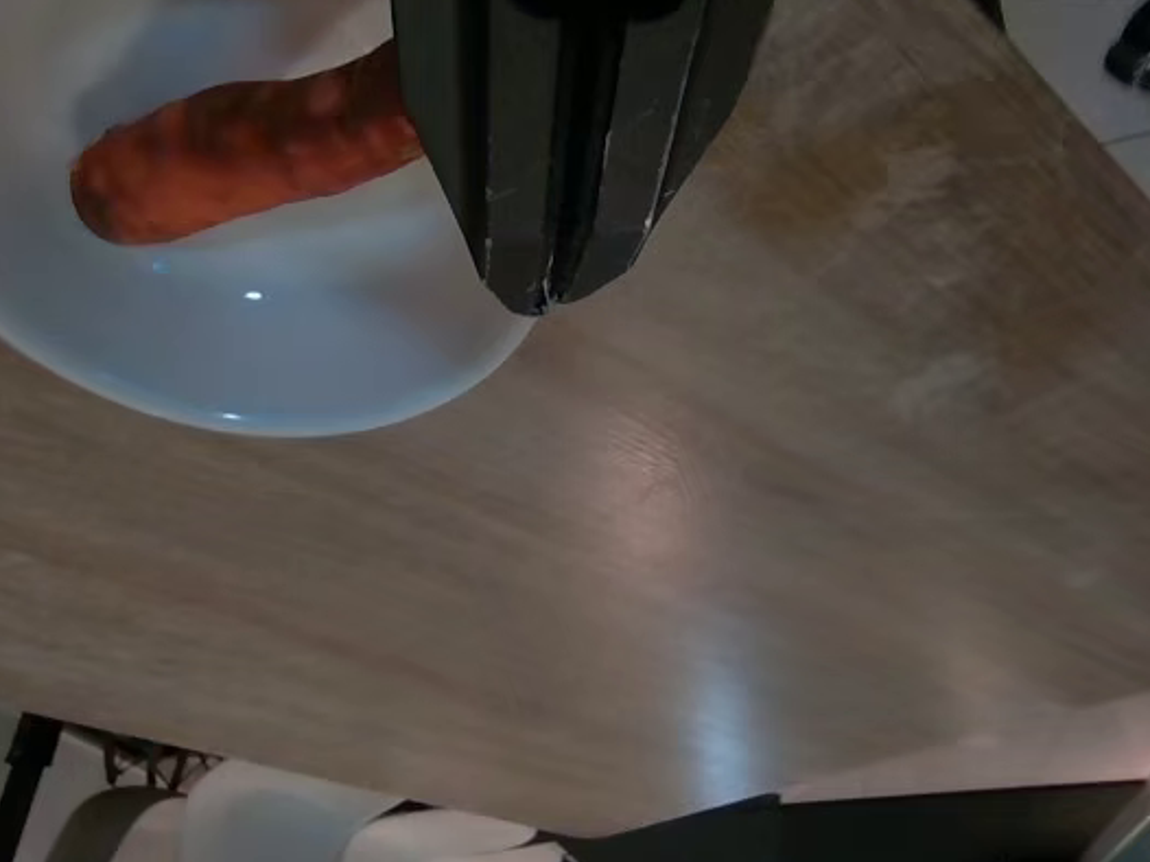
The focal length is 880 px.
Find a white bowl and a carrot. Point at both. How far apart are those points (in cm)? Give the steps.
White bowl: at (202, 335), depth: about 24.8 cm
Carrot: at (237, 149), depth: about 18.4 cm
Offset across the image: about 4.3 cm
Depth offset = 24.8 - 18.4 = 6.4 cm
Straight-line distance = sqrt(offset across the image^2 + depth offset^2) = sqrt(4.3^2 + 6.4^2) = 7.7 cm
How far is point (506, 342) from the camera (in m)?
0.23
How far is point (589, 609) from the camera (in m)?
0.46
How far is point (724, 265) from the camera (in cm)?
27.1
